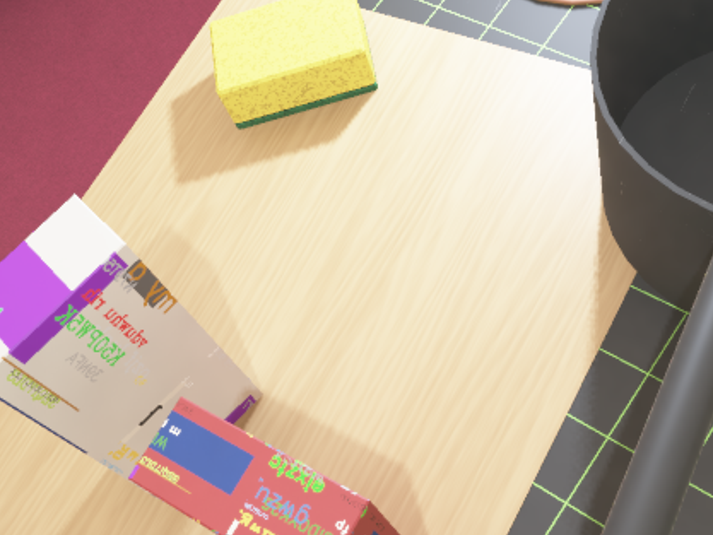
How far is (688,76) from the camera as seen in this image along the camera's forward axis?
587 mm

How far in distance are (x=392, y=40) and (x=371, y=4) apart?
0.126 feet

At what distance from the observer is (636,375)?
51.5 cm

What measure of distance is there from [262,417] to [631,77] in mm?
285

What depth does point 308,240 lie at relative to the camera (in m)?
0.602

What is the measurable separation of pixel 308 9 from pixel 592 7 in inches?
7.15

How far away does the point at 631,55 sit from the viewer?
0.547 meters

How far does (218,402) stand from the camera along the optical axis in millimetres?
530

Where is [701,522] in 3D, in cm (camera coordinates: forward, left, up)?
(47.4, -16.6, -12.3)

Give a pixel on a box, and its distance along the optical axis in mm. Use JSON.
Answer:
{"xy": [89, 342], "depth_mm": 426}

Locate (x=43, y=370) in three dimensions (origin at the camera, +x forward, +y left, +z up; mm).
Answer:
(415, 134, -44)

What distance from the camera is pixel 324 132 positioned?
2.093 feet

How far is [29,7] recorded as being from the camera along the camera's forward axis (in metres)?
2.088

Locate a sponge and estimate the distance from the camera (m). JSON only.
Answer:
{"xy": [293, 55], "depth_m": 0.620}

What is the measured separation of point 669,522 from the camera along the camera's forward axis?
34.8 centimetres
